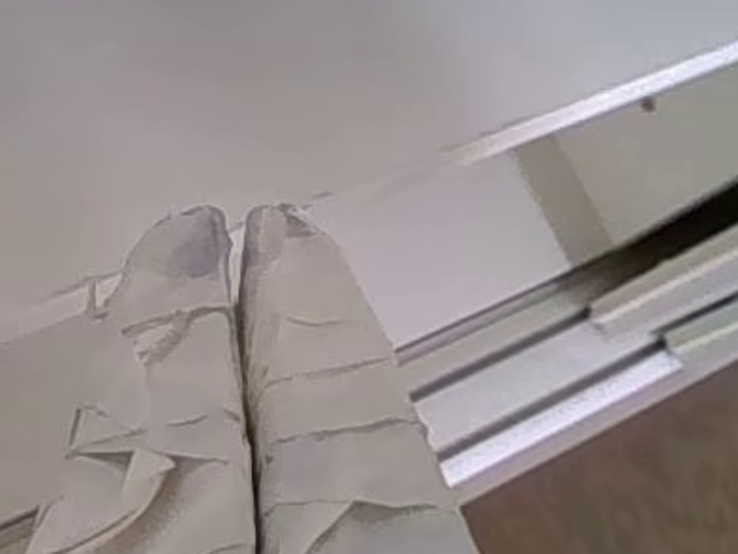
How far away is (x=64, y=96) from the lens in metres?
0.263

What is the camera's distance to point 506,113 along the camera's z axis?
31.8cm

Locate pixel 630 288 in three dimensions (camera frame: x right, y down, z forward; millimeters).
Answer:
(162, 8, 852)

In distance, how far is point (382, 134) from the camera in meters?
0.299

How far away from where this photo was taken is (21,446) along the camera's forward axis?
705 millimetres

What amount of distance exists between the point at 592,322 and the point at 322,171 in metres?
0.622

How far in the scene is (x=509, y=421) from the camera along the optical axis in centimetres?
87.1

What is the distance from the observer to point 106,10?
0.905 feet

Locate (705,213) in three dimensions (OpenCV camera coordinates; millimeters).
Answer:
(191, -37, 787)

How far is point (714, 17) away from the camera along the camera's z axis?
0.365m

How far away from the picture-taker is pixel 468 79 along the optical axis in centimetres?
31.7

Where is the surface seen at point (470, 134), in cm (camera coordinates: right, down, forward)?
(2.2, -3.4, 31.1)

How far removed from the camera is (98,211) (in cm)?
25.7
